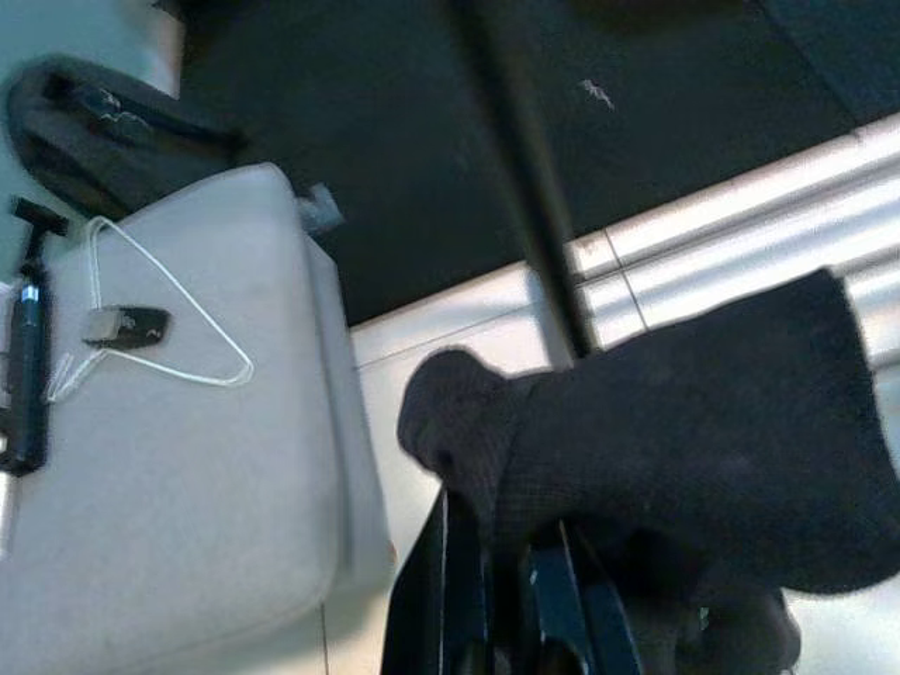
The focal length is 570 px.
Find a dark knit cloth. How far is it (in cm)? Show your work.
Location: (723, 432)
Opposite edges: (474, 508), (877, 422)
Span in the image = √((877 - 474)² + (508 - 422)²) = 412 px
Actual span ≈ 5.7 cm
Depth = focal length × actual span / span in the image = 570 × 5.7 / 412 = 7.9 cm
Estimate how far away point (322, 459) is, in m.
0.54
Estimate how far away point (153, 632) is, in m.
0.53
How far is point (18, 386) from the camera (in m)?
0.68
